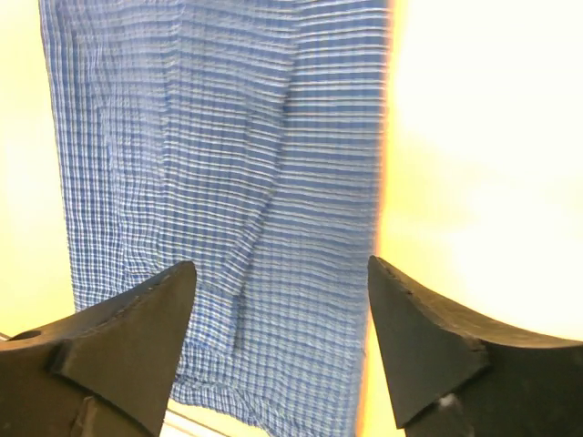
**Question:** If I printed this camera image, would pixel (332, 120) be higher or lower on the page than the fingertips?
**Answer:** higher

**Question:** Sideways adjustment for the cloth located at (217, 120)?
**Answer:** 43 mm left

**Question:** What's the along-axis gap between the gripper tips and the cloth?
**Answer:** 115 mm

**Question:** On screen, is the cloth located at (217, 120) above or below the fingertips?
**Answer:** above

